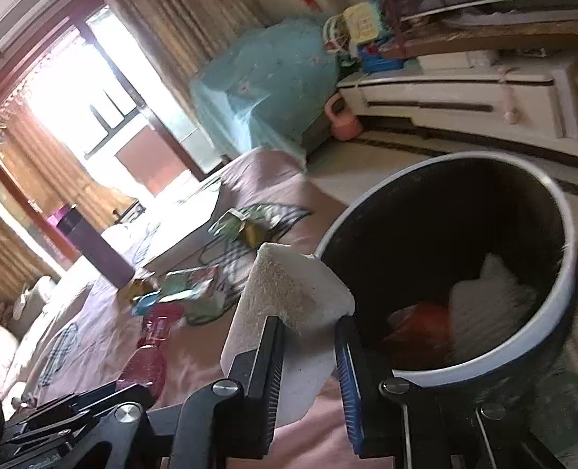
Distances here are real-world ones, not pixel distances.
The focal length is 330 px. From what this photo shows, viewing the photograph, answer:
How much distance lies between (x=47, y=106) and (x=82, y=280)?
2702 millimetres

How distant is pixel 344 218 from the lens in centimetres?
28.7

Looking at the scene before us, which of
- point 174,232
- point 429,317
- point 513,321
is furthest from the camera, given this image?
point 174,232

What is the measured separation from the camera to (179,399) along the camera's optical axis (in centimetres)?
27.1

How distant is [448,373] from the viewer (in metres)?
0.134

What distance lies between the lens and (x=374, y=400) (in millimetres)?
71

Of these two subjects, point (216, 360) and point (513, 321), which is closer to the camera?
point (513, 321)

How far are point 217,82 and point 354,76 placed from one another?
874 mm

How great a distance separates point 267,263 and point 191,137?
258.9cm

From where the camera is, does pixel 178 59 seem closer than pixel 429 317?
No

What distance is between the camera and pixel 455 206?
272 mm

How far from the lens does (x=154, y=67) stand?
204.7 centimetres

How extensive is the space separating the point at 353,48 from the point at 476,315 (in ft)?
5.079

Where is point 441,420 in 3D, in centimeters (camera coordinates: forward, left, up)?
(5.8, -3.4, -4.2)

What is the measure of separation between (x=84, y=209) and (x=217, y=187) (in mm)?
3631

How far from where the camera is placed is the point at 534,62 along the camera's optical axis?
644 millimetres

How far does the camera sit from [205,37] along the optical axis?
2.131 meters

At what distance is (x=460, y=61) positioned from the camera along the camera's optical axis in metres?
0.862

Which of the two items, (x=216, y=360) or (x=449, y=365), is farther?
(x=216, y=360)

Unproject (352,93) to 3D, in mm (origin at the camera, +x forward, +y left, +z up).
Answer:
(1499, -312, 708)

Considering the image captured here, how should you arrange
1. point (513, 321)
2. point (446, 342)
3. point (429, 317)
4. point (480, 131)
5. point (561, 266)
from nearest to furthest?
point (561, 266)
point (513, 321)
point (446, 342)
point (429, 317)
point (480, 131)

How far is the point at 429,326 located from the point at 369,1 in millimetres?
1415

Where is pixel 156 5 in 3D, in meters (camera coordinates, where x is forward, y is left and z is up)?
(1.869, 1.033, 1.747)
